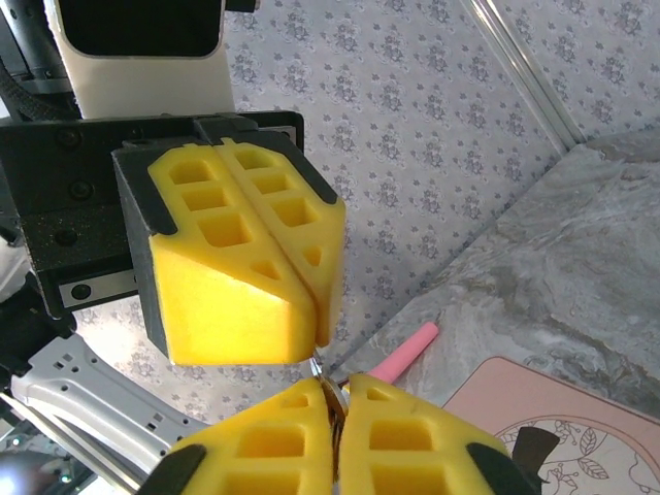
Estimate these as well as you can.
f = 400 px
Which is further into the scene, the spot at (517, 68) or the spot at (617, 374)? the spot at (517, 68)
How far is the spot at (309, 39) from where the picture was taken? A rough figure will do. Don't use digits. six hundred sixty-seven millimetres
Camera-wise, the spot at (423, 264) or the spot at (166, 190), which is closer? the spot at (166, 190)
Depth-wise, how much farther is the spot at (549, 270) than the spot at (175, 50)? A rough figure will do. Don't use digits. three hundred eighty-five millimetres
